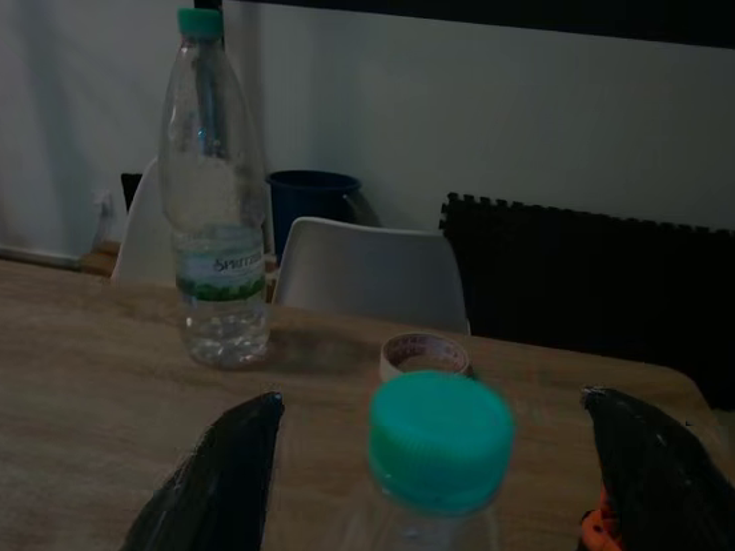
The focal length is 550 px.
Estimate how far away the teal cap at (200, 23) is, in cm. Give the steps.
Actual span ≈ 2.8 cm
Opposite edges: (179, 23), (223, 23)
Span in the image = 223 − 179 = 44 px
Distance from the camera = focal length × actual span ÷ span in the image = 550 × 2.8 ÷ 44 = 35.0 cm
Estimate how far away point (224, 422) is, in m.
0.09
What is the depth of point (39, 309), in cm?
55.6
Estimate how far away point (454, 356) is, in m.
0.53
